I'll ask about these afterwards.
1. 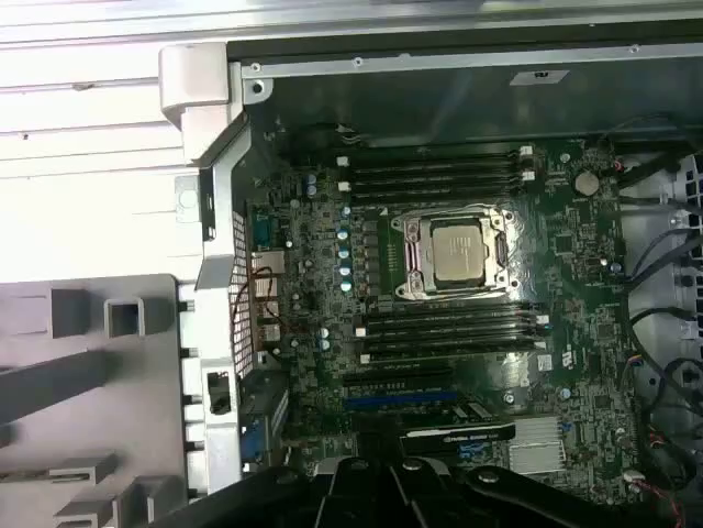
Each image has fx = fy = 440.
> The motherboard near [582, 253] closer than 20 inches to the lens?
yes
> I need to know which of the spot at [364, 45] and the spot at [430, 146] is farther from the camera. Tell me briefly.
I think the spot at [430, 146].
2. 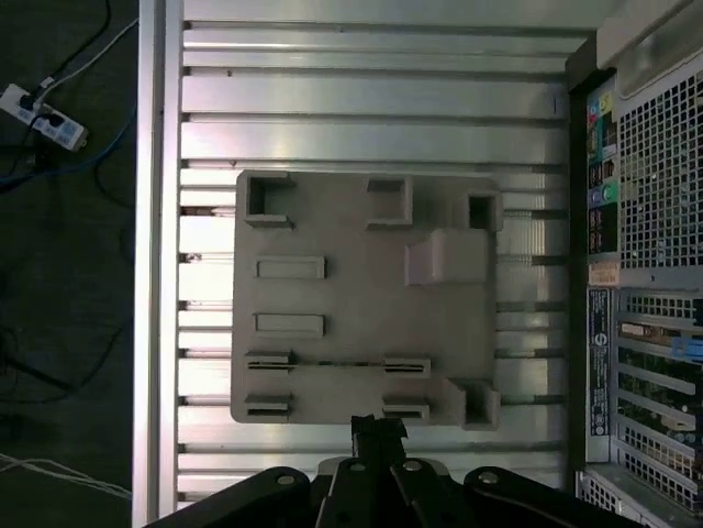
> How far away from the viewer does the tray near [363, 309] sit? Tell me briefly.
Approximately 14.1 inches.
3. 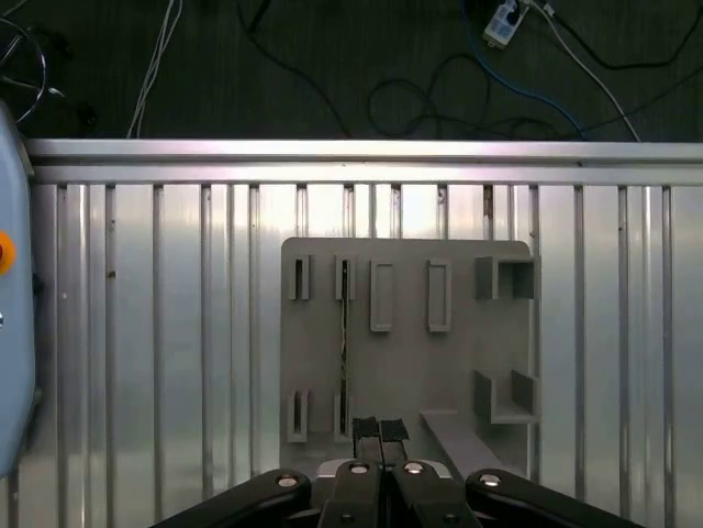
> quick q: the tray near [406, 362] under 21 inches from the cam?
yes
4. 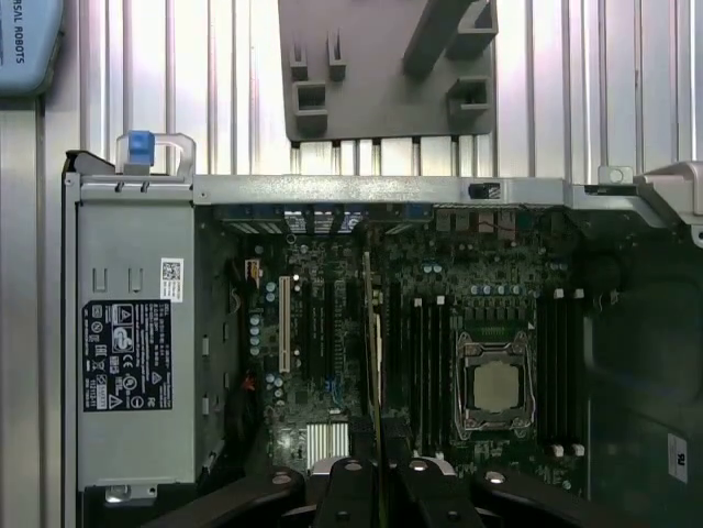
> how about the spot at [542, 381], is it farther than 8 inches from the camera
yes
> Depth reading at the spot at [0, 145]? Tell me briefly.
About 15.8 inches from the camera.
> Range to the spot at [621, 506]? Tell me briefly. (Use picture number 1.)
Roughly 13.9 inches from the viewpoint.
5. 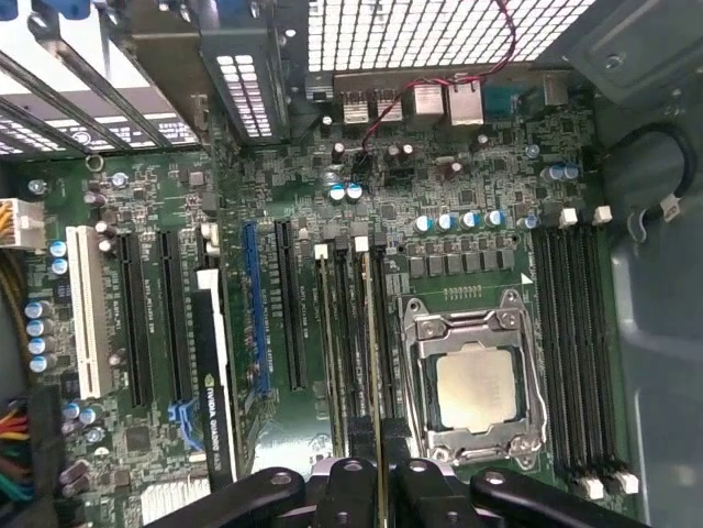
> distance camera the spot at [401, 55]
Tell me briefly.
7.6 inches or so.
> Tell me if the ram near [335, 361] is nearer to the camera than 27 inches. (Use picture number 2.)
yes
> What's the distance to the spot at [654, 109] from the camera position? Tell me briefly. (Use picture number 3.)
Depth: 48.8 inches.
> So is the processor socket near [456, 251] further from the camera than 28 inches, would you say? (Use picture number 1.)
no
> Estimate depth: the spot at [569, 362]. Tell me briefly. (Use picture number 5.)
Around 9.6 inches.
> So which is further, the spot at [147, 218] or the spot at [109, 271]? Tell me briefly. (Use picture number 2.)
The spot at [109, 271], it's more distant.
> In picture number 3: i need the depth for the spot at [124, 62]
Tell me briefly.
The camera is 47.0 inches from the spot at [124, 62].
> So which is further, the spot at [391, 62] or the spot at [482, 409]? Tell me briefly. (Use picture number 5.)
The more distant is the spot at [482, 409].
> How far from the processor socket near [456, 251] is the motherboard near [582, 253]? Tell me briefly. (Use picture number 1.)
About 4.3 inches.
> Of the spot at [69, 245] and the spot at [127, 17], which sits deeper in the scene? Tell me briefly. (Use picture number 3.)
Looks like the spot at [127, 17].
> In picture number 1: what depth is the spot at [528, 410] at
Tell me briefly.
About 14.0 inches from the camera.
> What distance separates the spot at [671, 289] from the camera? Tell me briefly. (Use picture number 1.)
About 14.3 inches from the camera.
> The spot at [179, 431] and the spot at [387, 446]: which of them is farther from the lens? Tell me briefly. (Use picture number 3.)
It's the spot at [179, 431].
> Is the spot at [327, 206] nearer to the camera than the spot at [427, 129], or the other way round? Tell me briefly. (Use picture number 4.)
The spot at [327, 206], I think.
